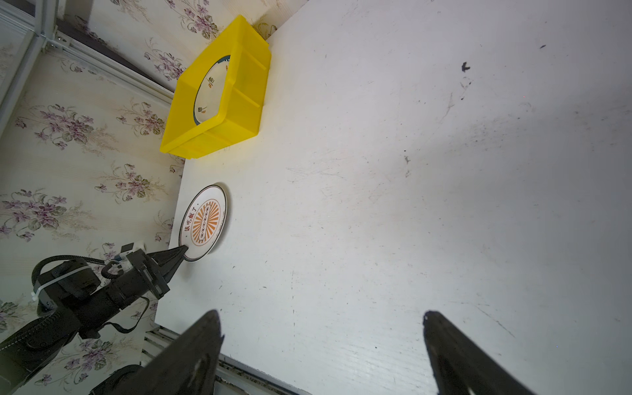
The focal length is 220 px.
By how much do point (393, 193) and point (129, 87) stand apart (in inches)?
36.49

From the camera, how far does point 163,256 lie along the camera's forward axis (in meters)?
0.51

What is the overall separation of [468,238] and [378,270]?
0.333 feet

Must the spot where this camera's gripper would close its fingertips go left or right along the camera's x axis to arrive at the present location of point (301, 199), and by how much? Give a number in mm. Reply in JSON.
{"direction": "left", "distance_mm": 31}

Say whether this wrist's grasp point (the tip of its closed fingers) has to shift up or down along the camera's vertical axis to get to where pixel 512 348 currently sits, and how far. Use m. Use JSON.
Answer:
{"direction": "down", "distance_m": 0.069}

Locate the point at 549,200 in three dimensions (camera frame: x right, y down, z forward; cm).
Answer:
(19.7, 0.4, 19.1)

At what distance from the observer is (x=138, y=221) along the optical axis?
0.70 metres

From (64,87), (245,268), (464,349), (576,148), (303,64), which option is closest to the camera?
(464,349)

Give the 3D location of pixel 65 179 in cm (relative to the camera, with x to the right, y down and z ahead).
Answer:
(-68.8, -4.2, 59.6)

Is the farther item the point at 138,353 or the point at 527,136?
the point at 138,353

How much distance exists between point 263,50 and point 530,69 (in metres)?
0.51

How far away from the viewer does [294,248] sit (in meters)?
0.36

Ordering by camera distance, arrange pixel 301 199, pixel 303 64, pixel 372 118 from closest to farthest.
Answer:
pixel 372 118 → pixel 301 199 → pixel 303 64

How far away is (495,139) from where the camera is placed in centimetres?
22.4

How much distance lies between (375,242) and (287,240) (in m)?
0.16

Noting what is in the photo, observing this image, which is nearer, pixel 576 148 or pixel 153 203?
pixel 576 148

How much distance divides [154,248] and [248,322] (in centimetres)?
53.6

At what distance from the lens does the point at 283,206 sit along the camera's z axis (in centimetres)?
40.1

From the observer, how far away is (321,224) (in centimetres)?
33.9

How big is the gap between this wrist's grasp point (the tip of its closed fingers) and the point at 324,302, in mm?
229

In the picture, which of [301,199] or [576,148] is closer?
[576,148]

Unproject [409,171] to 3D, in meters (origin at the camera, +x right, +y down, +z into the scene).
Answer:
(0.110, -0.028, 0.272)

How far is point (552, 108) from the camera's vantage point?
0.664 ft

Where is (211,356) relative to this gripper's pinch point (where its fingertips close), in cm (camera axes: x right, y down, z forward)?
(-4.3, 1.1, -0.5)

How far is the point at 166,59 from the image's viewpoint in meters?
0.73

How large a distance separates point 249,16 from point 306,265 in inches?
24.37

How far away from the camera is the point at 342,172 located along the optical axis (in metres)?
0.34
